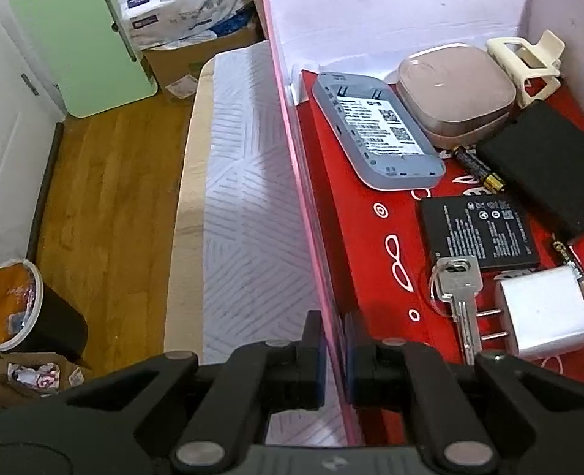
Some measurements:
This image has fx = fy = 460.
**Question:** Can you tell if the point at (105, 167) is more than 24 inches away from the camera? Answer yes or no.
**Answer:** yes

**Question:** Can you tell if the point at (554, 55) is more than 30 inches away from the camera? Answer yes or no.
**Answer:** no

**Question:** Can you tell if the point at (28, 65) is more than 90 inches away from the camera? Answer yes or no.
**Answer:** no

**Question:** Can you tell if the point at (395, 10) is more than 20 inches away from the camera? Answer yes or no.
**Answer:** no

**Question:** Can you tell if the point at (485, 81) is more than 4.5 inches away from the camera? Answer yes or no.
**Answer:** yes

